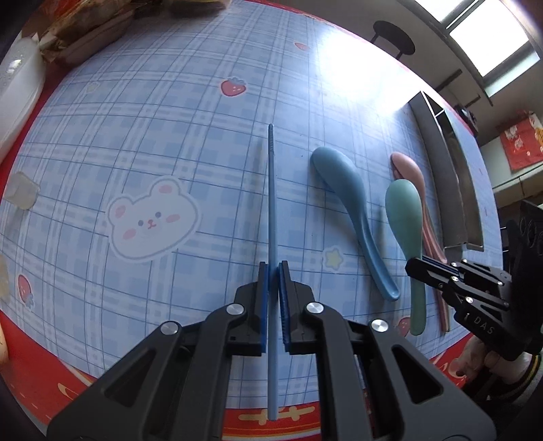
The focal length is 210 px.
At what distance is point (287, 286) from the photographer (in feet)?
0.312

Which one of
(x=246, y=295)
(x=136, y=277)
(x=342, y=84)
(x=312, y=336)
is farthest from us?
(x=342, y=84)

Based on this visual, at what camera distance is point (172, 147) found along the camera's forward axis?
140 mm

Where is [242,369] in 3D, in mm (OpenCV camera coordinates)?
(-20, 104, 115)

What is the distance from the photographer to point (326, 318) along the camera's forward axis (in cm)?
7.3

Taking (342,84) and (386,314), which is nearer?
(386,314)

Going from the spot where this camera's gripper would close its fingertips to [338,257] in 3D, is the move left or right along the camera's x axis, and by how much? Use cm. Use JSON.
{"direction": "right", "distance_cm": 5.3}

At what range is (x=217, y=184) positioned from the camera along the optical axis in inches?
5.64

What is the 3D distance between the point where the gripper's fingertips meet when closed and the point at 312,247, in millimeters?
40

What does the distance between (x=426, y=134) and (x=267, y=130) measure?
0.893 feet

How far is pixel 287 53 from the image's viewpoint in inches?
8.37

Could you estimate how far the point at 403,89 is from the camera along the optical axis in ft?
0.981

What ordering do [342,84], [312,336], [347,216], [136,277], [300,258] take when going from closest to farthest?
[312,336] → [136,277] → [300,258] → [347,216] → [342,84]

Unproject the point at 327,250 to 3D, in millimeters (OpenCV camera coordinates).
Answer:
(42, 25, 156)

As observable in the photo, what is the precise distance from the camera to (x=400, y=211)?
0.156 m

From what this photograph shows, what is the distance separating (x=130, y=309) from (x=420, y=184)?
291 millimetres

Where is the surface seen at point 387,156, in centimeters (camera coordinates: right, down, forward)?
(13.4, -7.2, 21.0)

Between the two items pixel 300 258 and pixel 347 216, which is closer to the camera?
pixel 300 258

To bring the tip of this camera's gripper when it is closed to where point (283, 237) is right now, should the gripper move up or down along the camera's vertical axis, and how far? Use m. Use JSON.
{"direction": "up", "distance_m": 0.021}

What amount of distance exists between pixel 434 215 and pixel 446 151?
0.323ft

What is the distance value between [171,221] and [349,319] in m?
0.151

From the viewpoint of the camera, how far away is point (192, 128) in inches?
5.84

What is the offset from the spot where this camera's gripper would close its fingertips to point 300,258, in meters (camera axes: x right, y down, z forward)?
(0.021, -0.006, 0.017)

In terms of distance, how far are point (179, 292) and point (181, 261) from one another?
0.068 ft

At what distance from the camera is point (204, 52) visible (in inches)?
6.89

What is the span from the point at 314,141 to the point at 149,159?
0.140 meters
